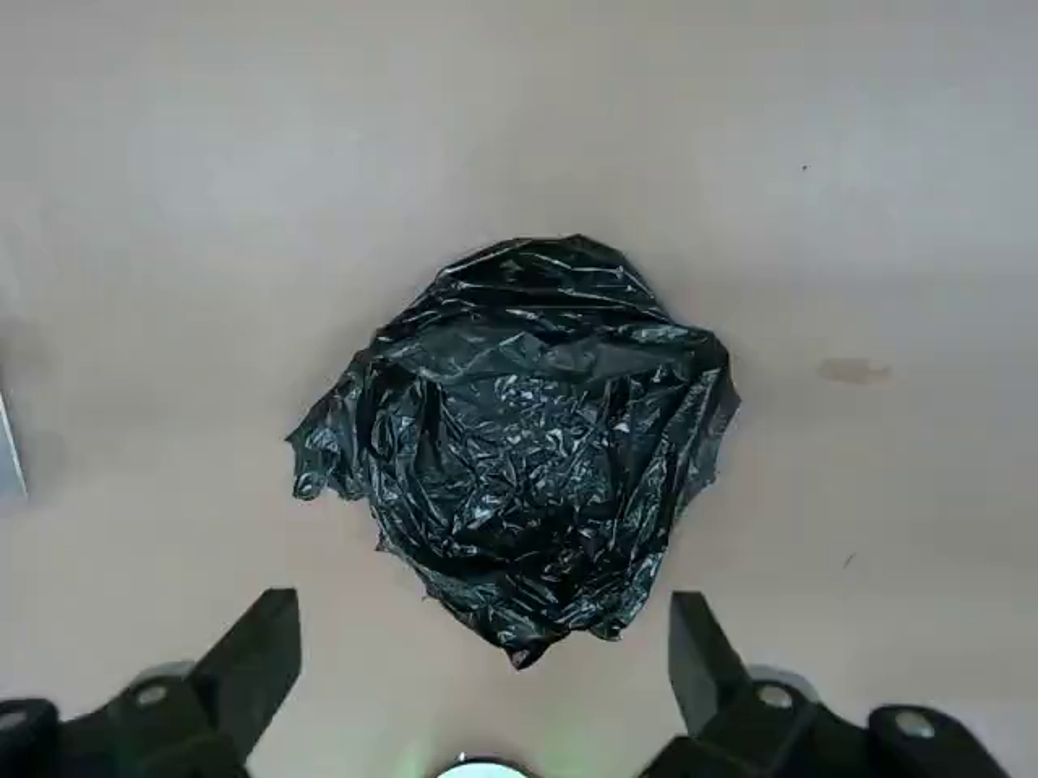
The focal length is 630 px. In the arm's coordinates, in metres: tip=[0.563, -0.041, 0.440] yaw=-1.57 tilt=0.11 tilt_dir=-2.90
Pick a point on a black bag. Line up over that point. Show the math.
Black bag: pixel (527, 425)
Spot straight below the gripper: (505, 366)
Offset right in the image ≈ 0.018 m
Offset up in the image ≈ -0.080 m
Image right, in the arm's axes = (cos(yaw), sin(yaw)) = (cos(-1.57), sin(-1.57)) = (0.001, -1.000)
Image up, in the arm's axes = (-sin(yaw), cos(yaw)) = (1.000, 0.001)
Move = offset right × image right + offset up × image up = 0.018 × (0.001, -1.000) + (-0.080) × (1.000, 0.001) = (-0.080, -0.018) m
Target = tip + move = (0.563, -0.041) + (-0.080, -0.018) = (0.483, -0.059) m
Distance to move = √((-0.080)² + (-0.018)²) = 0.082 m
Lined up before the move (within 0.02 m)? 0.082 ≥ 0.02, so no
